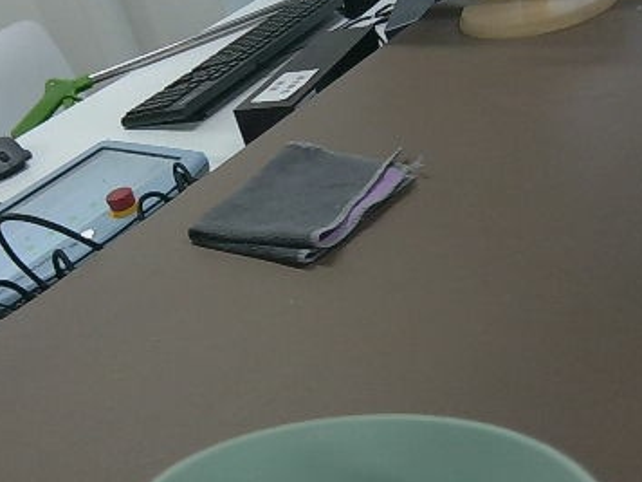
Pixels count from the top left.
I want to know how far the spot at (175, 87) is from the camera. ~1177 mm
As seen in the photo, which lies farther from the camera: the spot at (137, 410) or the spot at (38, 53)? the spot at (38, 53)
Depth to the spot at (410, 65), please. ~815 mm
Find the real distance, not the image one, between the spot at (38, 53) and the spot at (532, 213). ~1641 mm
Please estimate how far the spot at (175, 87) lies from the spot at (44, 4). ~1309 mm
